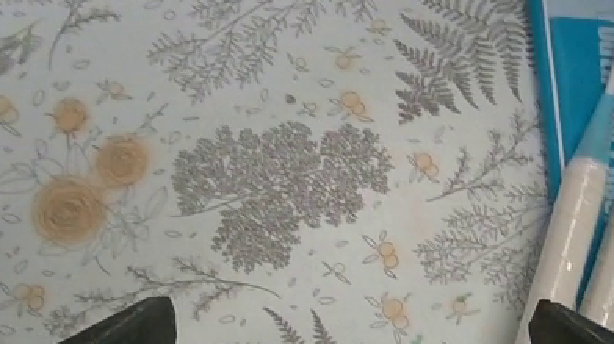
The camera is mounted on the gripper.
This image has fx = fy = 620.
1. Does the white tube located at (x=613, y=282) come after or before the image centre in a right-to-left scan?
before
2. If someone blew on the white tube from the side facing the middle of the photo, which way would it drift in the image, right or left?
right
